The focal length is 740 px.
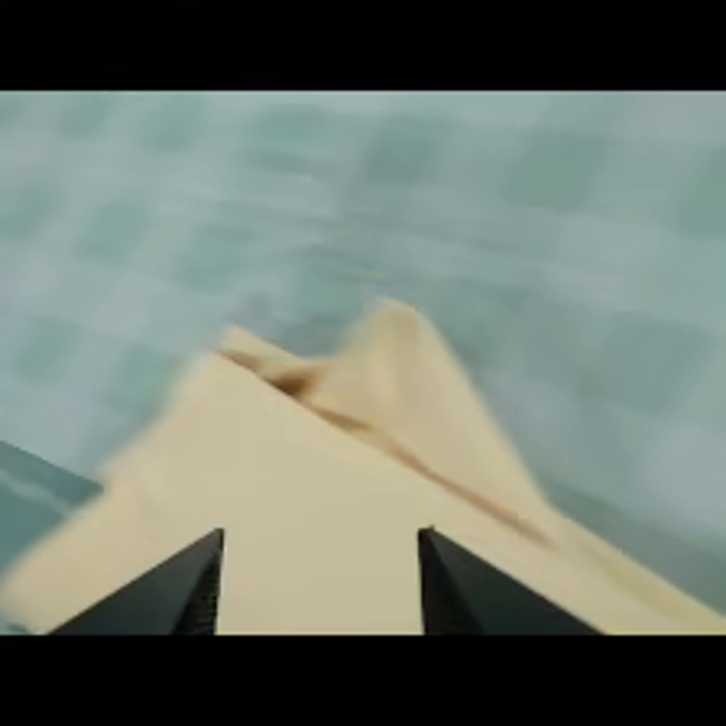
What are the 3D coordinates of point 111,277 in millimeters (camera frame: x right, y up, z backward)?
(-120, 75, -440)

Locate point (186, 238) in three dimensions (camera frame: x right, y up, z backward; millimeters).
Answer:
(-73, 94, -422)

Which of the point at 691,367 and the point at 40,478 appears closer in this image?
the point at 691,367

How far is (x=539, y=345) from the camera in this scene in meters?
0.316

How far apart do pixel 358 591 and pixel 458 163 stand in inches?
8.11

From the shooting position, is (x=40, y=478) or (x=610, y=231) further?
(x=40, y=478)

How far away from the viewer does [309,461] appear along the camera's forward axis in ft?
1.177

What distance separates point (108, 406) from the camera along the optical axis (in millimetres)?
415

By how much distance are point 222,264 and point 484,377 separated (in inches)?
6.33

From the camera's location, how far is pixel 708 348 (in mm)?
286

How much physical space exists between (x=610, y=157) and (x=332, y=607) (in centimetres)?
23.2

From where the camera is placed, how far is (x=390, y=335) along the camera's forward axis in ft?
1.153

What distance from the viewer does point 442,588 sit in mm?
171

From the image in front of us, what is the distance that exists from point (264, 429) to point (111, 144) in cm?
23.1

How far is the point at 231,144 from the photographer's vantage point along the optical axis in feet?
1.401

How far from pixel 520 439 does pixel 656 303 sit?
0.076 m

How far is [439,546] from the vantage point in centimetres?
18.0

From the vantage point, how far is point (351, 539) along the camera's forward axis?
0.341 m

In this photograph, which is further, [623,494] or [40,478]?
[40,478]

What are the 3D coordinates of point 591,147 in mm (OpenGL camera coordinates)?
(121, 112, -325)

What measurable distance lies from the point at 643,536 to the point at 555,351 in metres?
0.082
